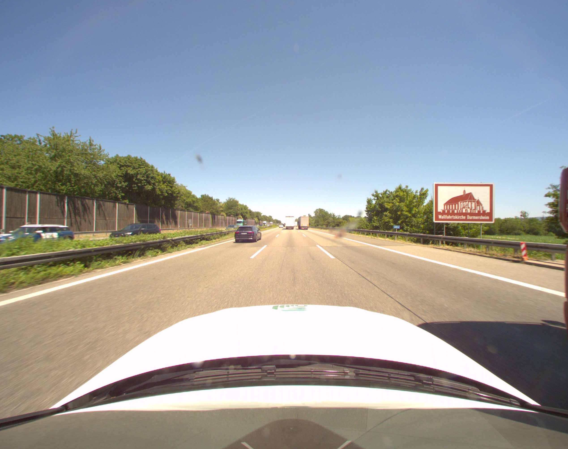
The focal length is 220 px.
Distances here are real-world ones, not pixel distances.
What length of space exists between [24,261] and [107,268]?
7.94ft

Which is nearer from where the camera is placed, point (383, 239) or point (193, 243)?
point (193, 243)

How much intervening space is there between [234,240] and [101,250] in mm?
8537

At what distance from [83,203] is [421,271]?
39874 mm

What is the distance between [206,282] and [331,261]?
4876mm

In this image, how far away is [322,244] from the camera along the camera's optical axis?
1554 cm

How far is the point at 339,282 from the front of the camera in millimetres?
5747

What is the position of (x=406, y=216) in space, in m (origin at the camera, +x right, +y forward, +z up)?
(14.77, 25.81, 0.94)

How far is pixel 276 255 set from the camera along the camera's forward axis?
1059 cm

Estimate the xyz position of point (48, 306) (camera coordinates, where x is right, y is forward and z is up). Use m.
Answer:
(-4.49, 4.22, -1.55)

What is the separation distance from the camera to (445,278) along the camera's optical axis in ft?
19.3

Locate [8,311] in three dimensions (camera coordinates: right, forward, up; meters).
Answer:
(-5.09, 4.10, -1.58)

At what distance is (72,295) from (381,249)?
1269 cm

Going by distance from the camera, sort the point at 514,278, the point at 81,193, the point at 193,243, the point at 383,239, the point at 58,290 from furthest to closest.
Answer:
the point at 81,193 → the point at 383,239 → the point at 193,243 → the point at 514,278 → the point at 58,290

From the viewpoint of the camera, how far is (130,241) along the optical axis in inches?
391

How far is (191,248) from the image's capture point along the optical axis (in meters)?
15.0

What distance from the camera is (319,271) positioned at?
700 cm

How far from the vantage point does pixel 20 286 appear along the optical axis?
571 cm

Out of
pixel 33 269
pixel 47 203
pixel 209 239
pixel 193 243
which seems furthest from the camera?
pixel 47 203

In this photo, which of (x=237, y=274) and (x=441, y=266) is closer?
(x=237, y=274)

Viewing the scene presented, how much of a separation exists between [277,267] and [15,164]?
36503mm

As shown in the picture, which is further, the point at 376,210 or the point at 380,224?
the point at 376,210

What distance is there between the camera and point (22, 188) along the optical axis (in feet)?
84.8
